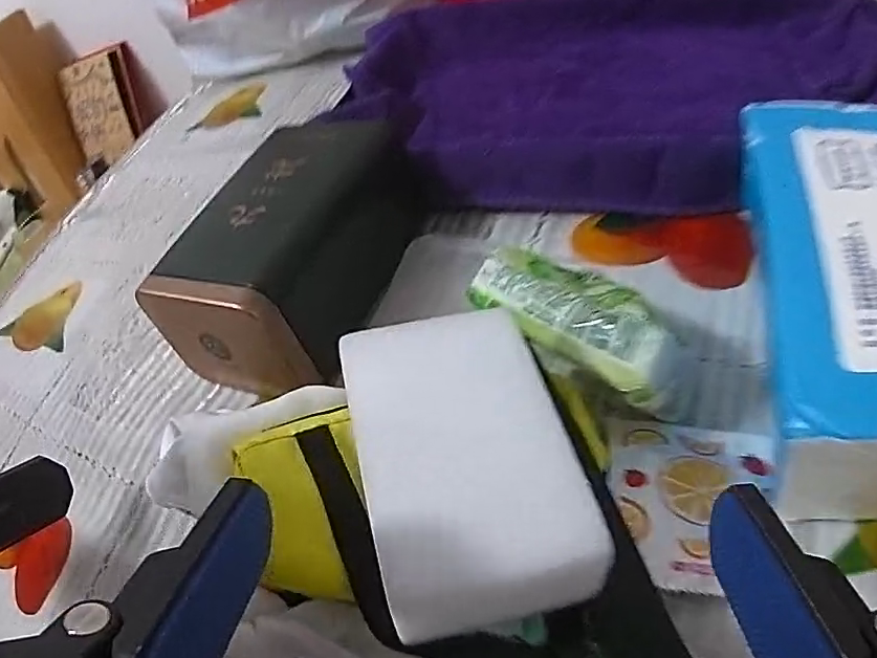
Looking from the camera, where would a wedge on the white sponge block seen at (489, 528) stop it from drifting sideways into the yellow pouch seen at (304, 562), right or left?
Left.
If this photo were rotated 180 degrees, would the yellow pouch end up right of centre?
Yes.
